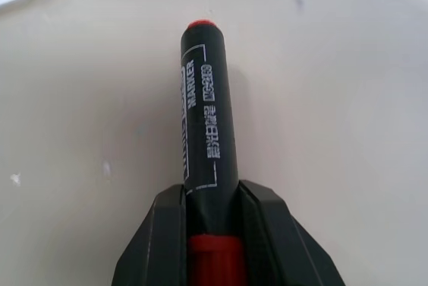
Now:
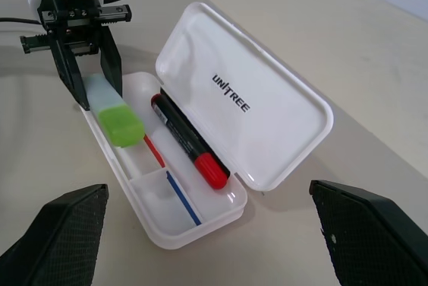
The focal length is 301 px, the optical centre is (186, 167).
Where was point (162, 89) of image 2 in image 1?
out of view
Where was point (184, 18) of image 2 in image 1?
out of view
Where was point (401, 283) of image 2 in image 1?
on the gripper
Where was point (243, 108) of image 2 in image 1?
out of view
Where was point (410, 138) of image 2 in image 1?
out of view
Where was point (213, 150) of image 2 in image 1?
out of view
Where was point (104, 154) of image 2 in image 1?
out of view
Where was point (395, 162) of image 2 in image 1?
out of view
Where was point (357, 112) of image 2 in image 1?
out of view
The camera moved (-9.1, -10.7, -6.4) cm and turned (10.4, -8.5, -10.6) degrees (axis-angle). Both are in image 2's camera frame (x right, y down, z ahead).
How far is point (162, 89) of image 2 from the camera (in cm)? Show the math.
In image 1: out of view, so can't triangulate
Estimated depth ≈ 32.8 cm
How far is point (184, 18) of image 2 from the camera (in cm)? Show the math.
In image 1: out of view, so can't triangulate
Estimated depth ≈ 31.5 cm
